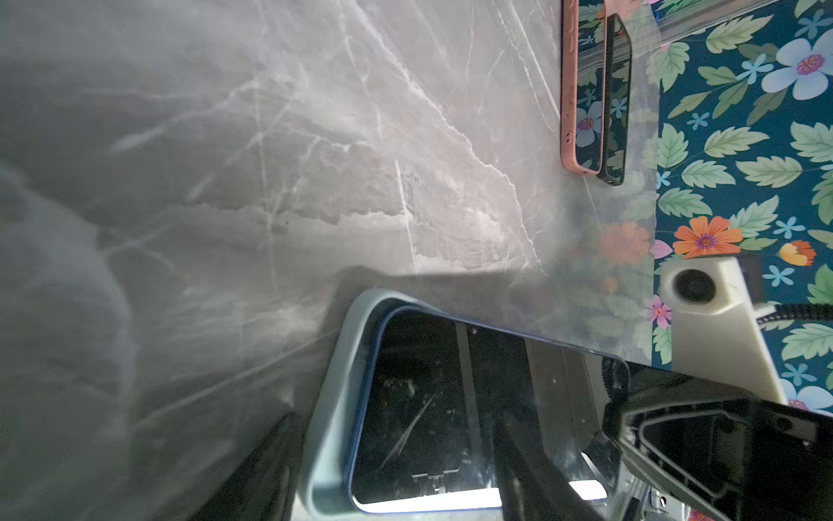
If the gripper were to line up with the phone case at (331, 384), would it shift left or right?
left
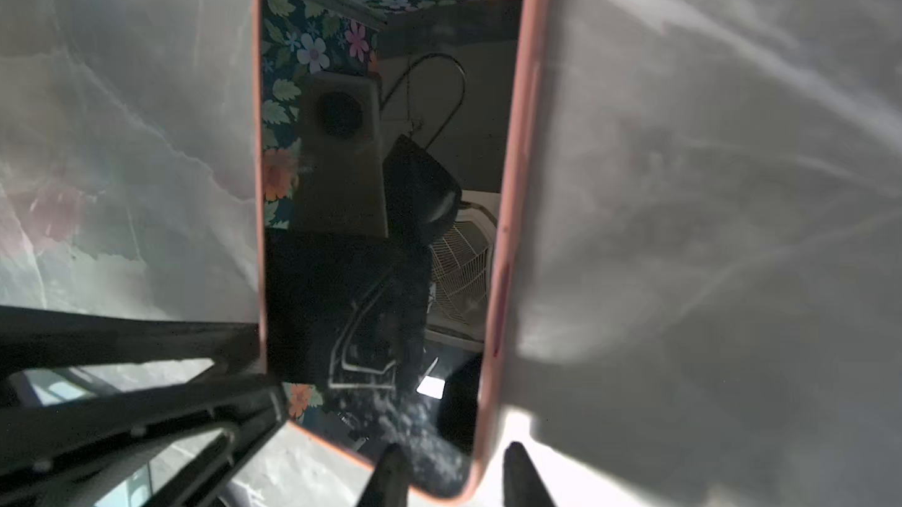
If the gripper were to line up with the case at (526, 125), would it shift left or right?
right
